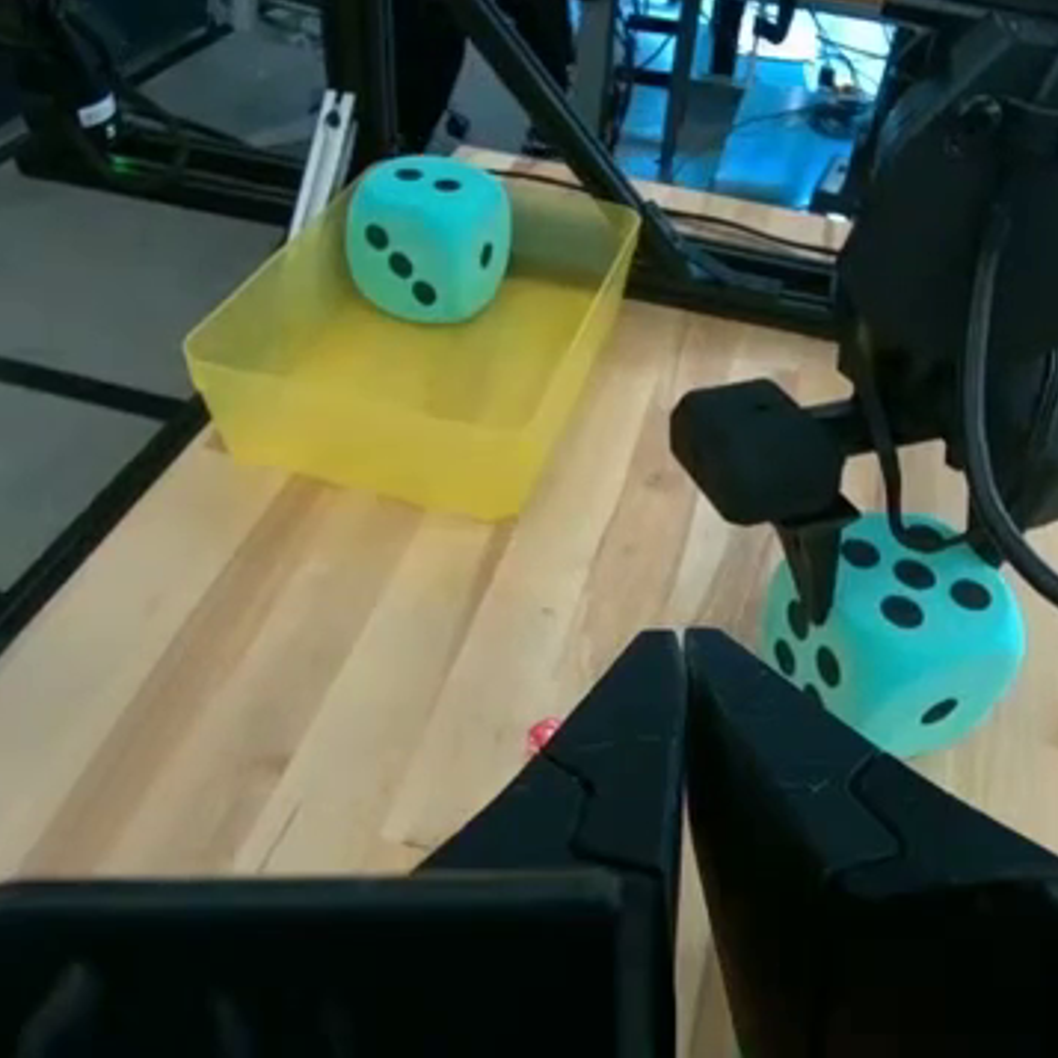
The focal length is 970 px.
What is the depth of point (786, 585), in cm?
40.4
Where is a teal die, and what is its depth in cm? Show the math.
Position in the image: (431, 223)
Endpoints: (348, 238), (511, 238)
Size in pixels = 511 - 348 = 163 px
Physical size ≈ 10.2 cm
Distance = focal length * physical size / size in pixels = 970 * 10.2 / 163 = 60.7 cm
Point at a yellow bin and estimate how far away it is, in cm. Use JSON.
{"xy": [348, 425], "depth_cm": 47.4}
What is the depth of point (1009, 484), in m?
0.30
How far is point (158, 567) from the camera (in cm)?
45.9
